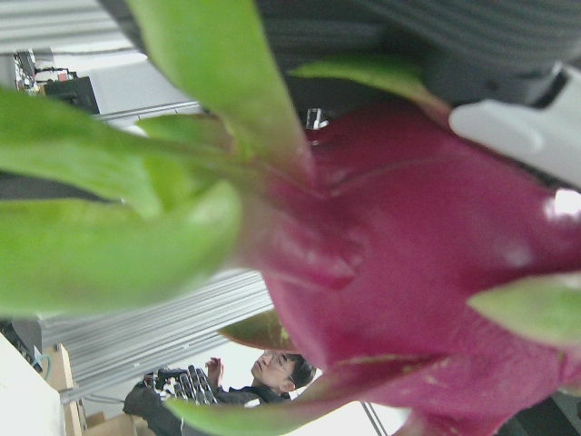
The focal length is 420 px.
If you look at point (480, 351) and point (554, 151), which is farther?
point (480, 351)

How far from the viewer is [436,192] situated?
0.304 ft

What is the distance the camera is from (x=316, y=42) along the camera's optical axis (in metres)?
0.082

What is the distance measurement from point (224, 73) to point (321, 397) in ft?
0.277

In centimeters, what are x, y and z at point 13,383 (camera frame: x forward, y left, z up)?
(96.8, 64.6, -38.9)

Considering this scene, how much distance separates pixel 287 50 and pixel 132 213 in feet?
0.152

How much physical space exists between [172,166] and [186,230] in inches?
0.52

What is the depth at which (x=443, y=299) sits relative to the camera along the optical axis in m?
0.096

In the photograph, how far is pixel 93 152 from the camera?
0.281 ft

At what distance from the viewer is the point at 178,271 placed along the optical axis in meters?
0.091

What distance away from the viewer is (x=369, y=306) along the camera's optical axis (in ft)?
0.321

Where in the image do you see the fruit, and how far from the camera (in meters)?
[408, 273], 0.095 meters

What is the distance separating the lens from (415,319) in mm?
99

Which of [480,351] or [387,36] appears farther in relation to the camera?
[480,351]

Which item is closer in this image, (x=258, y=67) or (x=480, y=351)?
(x=258, y=67)

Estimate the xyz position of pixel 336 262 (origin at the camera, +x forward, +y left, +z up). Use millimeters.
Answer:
(93, -10, -10)

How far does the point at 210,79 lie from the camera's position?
0.081 metres
